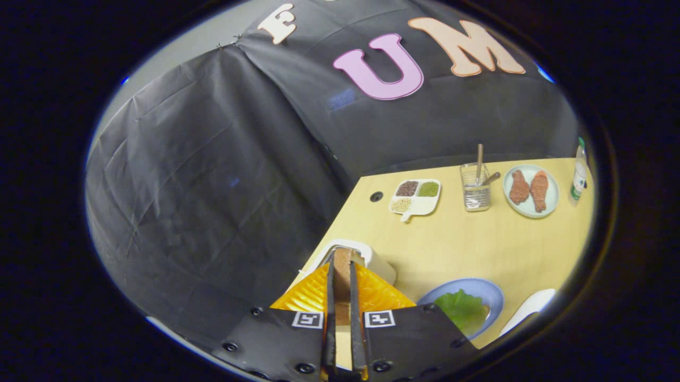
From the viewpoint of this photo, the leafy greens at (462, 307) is 20.4 cm away.
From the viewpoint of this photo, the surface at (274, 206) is 71.5 cm away.
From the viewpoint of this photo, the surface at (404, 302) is 7.8 cm away.
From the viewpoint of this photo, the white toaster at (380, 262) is 29.7 cm away.
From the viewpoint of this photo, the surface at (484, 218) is 34.4 cm away.
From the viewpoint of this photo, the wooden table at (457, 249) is 34.1 cm away.
